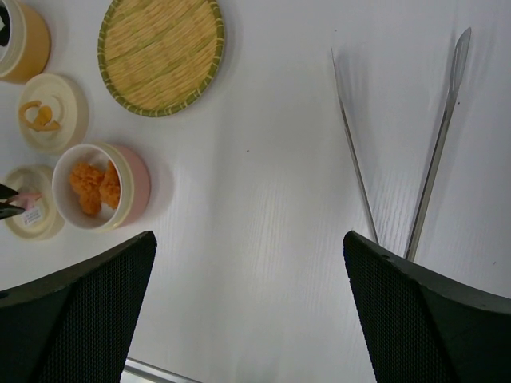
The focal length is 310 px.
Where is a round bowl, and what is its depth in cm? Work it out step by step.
Pixel: (132, 171)
Endpoints: (52, 187), (149, 187)
Apparent size = 149 - 52 = 97 px
Real size ~ 12.2 cm
Depth = focal length * real size / apparent size = 310 * 12.2 / 97 = 39.0 cm
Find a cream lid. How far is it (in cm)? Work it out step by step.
Pixel: (52, 93)
Endpoints: (53, 74), (53, 153)
Apparent size = 153 - 74 = 79 px
Real size ~ 11.1 cm
Depth = focal length * real size / apparent size = 310 * 11.1 / 79 = 43.6 cm
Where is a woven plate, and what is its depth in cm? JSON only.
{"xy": [160, 47], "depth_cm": 39.9}
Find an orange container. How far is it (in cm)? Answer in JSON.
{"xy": [24, 60], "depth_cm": 42.8}
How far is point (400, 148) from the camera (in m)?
0.335
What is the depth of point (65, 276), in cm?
9.1
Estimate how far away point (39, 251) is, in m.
0.482
